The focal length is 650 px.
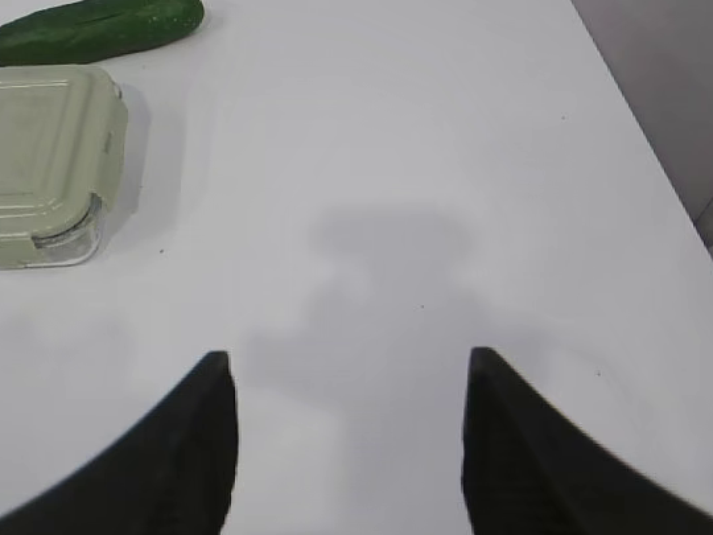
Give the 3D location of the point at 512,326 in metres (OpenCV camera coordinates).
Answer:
(0.091, 0.035, 0.379)

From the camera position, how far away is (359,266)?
40.1 centimetres

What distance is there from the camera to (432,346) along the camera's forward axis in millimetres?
370

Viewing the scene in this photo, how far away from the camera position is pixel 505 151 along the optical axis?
46.0 cm

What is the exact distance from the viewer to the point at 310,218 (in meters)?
0.422

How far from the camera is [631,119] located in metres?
0.482

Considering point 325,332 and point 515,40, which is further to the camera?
point 515,40

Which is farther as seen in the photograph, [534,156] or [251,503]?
[534,156]

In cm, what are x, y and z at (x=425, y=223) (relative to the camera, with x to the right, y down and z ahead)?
(4.5, -2.9, 42.3)

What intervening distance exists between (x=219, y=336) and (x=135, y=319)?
0.052m

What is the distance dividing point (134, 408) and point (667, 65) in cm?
80.8

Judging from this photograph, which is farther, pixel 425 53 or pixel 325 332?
pixel 425 53

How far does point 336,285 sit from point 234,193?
0.101m

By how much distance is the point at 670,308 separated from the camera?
389 mm

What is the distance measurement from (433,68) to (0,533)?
48.8 centimetres

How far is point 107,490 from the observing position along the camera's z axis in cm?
7.5

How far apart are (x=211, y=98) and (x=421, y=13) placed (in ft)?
0.641

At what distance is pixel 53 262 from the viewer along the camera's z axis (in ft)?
1.268

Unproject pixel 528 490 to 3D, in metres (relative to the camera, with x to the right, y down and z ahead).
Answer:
(0.022, 0.028, 0.084)

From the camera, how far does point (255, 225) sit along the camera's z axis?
418 mm

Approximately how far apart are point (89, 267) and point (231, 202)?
97 mm
